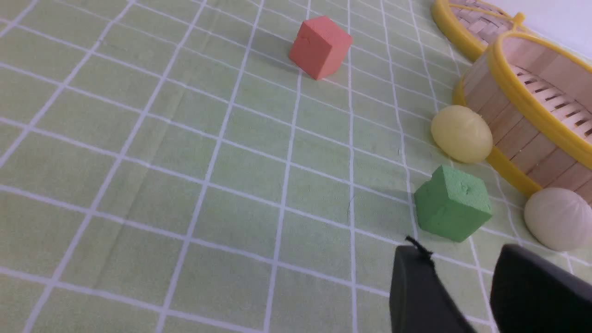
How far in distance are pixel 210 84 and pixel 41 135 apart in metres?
0.117

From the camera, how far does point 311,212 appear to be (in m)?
0.263

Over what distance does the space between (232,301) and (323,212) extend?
8.6 cm

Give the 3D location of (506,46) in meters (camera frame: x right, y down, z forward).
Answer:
(0.229, -0.139, 0.462)

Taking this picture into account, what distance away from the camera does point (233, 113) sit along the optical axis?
294mm

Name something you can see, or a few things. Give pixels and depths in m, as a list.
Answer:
- green cube (453, 203): 0.271 m
- cream bun (557, 220): 0.317 m

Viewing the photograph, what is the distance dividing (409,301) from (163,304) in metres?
0.138

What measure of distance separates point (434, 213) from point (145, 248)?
0.602ft

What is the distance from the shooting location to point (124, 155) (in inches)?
9.33

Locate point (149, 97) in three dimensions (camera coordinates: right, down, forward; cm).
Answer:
(-9.7, -4.8, 27.3)

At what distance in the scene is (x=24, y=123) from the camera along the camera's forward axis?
0.738 ft

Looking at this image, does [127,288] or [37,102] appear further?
[37,102]

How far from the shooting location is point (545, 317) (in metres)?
0.092

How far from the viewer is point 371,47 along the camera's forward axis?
445mm

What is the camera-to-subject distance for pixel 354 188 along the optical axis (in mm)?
291

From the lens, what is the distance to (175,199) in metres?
0.231

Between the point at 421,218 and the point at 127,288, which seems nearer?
the point at 127,288

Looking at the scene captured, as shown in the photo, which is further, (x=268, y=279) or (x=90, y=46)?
(x=90, y=46)
